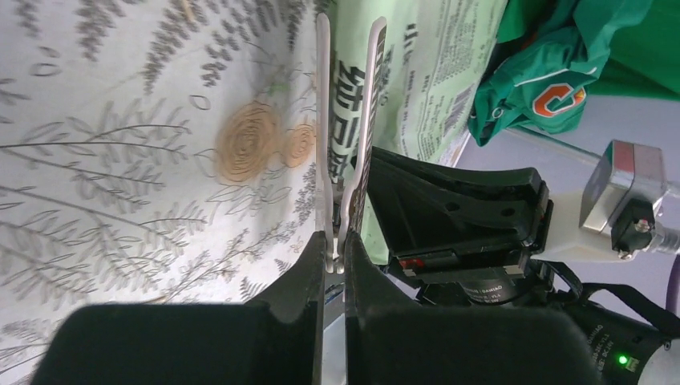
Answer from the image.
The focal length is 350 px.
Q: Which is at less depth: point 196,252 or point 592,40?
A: Point 196,252
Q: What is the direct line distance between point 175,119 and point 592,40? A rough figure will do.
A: Approx. 517 millimetres
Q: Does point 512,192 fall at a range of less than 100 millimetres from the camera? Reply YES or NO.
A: NO
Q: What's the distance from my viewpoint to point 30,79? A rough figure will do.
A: Approx. 80 millimetres
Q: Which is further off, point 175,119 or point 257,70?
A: Point 257,70
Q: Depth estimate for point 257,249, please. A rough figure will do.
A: Approx. 205 millimetres
